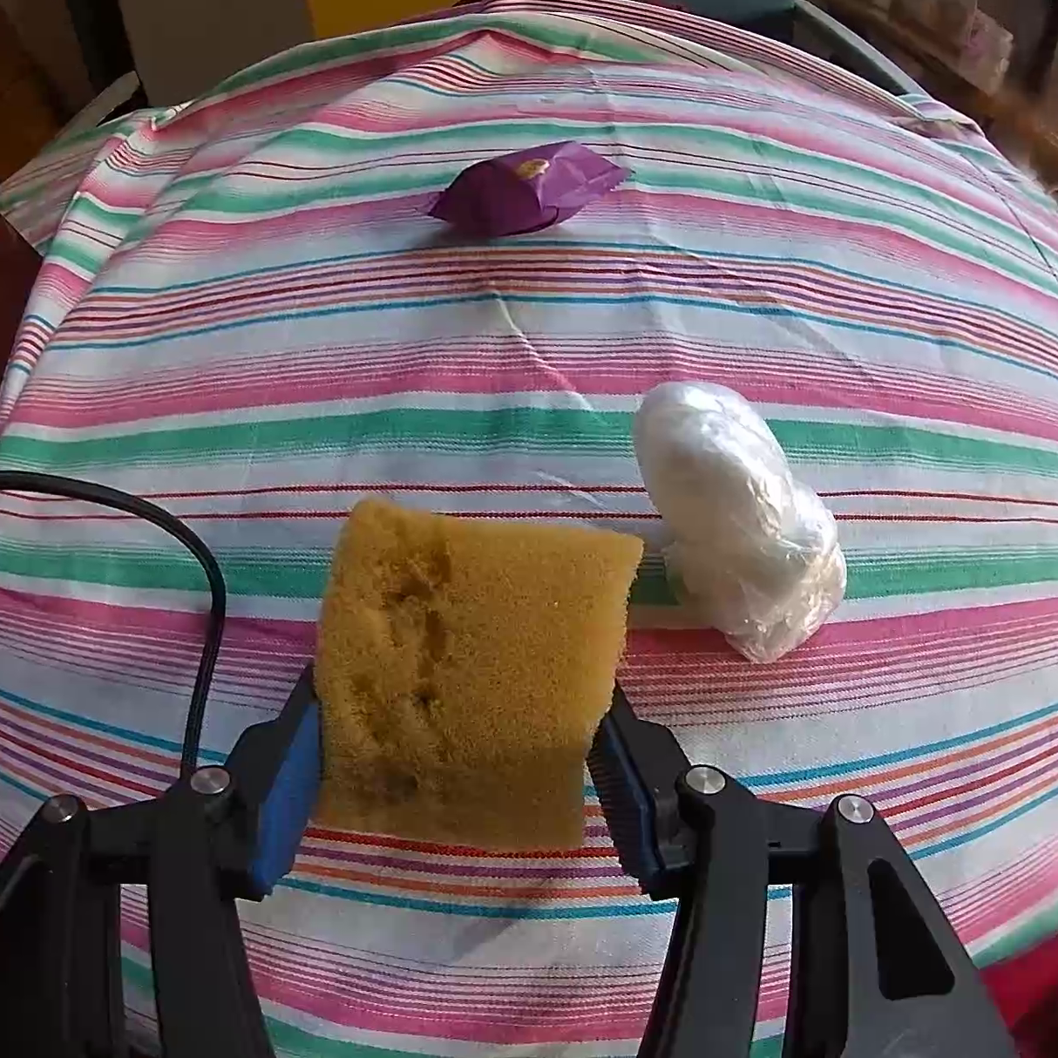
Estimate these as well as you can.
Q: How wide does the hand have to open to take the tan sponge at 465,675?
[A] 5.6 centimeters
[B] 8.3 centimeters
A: A
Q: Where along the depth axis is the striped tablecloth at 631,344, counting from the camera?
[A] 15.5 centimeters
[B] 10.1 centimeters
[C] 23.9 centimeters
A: A
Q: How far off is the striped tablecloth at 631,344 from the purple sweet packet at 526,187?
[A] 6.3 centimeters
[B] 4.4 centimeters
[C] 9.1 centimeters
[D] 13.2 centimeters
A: A
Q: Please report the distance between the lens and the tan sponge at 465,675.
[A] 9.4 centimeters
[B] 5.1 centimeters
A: A
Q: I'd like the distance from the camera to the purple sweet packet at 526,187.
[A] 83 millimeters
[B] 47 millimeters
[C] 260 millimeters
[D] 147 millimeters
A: D
